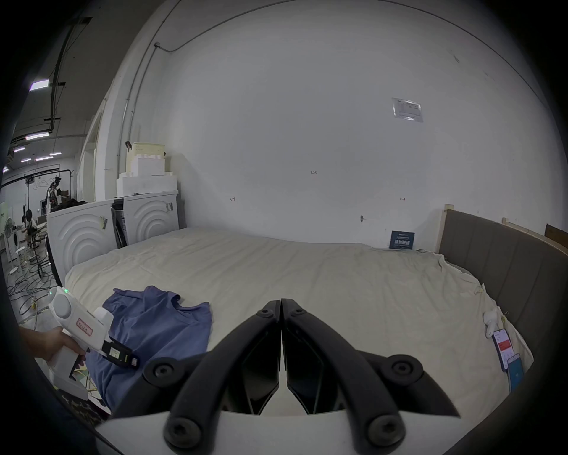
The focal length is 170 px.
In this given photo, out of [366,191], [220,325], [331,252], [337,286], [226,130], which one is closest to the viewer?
[220,325]

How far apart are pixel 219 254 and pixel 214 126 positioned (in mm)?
1142

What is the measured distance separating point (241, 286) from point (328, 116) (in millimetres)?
1120

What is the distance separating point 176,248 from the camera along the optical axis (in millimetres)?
868

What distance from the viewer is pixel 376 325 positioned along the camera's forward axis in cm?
36.4

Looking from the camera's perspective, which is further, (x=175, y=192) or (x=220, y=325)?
(x=175, y=192)

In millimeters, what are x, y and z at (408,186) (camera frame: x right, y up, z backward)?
(802, 267, -880)

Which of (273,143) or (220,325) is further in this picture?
(273,143)

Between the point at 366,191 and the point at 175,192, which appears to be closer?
the point at 366,191

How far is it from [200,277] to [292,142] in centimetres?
98.9

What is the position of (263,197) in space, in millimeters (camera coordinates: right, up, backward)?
(-157, 223, -1219)

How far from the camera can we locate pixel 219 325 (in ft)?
1.232

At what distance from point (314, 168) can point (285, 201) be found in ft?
1.000

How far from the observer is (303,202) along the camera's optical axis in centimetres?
113.1

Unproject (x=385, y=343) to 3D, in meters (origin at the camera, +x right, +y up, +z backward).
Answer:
(0.249, -0.284, -0.300)

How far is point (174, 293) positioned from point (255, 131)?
3.829 ft

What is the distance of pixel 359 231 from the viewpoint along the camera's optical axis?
3.436 ft

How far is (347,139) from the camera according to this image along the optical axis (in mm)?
945

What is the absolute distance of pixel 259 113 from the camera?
1082 millimetres

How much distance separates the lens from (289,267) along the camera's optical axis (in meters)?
0.730

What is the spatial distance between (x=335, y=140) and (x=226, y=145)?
858 millimetres

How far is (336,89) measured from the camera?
0.872m

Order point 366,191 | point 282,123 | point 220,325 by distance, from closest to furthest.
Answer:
point 220,325, point 366,191, point 282,123
